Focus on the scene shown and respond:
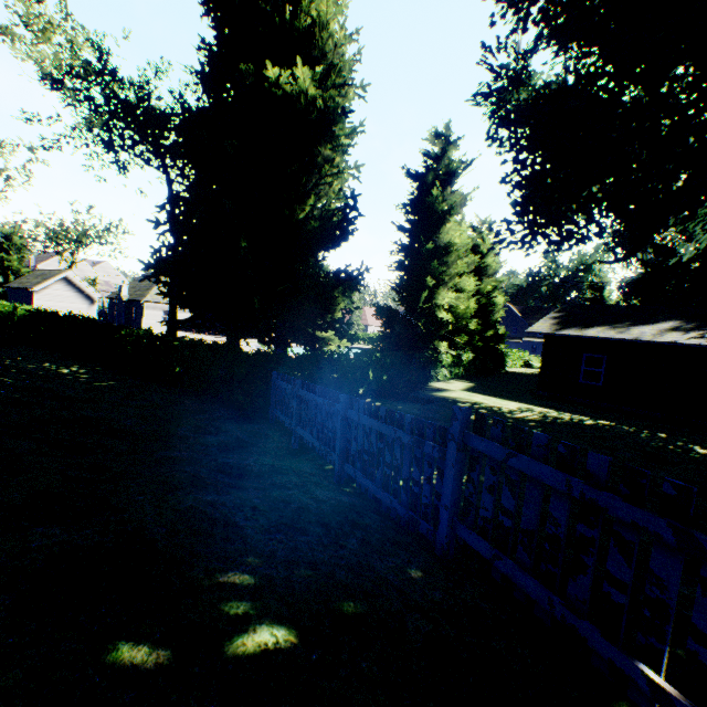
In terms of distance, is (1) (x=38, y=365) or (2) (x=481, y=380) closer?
(1) (x=38, y=365)

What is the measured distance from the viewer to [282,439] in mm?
8656

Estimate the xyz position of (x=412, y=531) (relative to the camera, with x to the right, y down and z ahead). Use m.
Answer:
(0.63, 1.90, 3.76)

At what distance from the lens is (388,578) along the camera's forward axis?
8.95 ft

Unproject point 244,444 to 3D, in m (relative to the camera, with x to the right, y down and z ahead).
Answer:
(-2.47, 2.07, 8.04)

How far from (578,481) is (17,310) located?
34316 mm

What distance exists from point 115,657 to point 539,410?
1695cm

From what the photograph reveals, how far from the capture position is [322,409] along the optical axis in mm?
6512

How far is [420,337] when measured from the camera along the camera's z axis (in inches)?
916

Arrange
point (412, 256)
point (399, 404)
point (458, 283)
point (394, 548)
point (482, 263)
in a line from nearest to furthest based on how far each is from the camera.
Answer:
point (394, 548) → point (399, 404) → point (412, 256) → point (458, 283) → point (482, 263)

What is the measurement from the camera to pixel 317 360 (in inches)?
468

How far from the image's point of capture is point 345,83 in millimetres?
18938

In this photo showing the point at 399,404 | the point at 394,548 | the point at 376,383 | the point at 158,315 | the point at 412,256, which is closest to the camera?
the point at 394,548

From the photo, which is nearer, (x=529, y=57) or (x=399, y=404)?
(x=399, y=404)

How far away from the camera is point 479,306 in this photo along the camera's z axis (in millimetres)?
31281

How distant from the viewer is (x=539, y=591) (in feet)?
7.83

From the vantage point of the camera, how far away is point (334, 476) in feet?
18.1

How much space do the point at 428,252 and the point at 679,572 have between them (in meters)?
21.9

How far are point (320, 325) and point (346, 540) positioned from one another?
68.1ft

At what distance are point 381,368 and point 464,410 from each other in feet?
40.3

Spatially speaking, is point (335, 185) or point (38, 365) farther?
point (335, 185)

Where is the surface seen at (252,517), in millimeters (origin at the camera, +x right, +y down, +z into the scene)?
(-994, 1612, 3475)

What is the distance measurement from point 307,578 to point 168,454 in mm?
5230
